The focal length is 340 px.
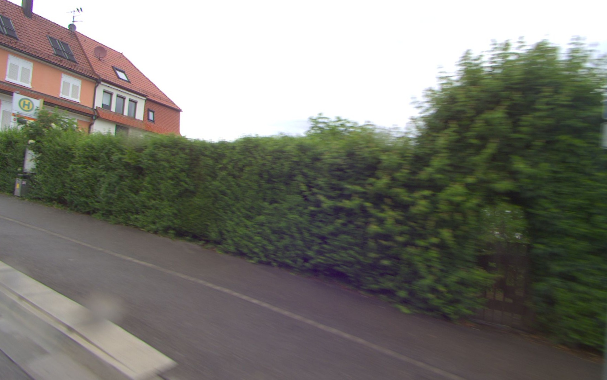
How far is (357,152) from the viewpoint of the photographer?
5.77m

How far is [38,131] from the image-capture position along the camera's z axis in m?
11.0

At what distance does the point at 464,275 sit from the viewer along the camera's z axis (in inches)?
187

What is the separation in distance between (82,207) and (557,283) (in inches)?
436

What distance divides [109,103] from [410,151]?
31171mm

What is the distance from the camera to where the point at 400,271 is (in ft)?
17.9

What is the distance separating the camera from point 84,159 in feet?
30.9

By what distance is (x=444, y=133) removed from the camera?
518 centimetres

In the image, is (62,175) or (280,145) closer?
(280,145)

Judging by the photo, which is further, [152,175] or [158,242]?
[152,175]

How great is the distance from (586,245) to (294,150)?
444 centimetres

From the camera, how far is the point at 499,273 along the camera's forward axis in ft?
18.1

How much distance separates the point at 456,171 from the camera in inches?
200

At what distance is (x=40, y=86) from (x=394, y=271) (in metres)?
29.0

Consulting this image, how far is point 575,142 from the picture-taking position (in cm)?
446

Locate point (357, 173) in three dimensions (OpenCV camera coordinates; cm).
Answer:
(90, -26, 575)

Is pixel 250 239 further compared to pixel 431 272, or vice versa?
pixel 250 239

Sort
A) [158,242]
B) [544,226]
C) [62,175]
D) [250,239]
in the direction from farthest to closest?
[62,175] > [158,242] > [250,239] > [544,226]

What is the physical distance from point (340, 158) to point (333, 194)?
0.62 m

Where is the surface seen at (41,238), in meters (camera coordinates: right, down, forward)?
(-4.77, 0.84, 6.09)

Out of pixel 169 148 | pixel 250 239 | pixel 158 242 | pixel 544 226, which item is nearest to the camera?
pixel 544 226

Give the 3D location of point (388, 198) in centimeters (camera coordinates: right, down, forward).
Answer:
(137, 14, 548)

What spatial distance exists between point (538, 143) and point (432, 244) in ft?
6.25
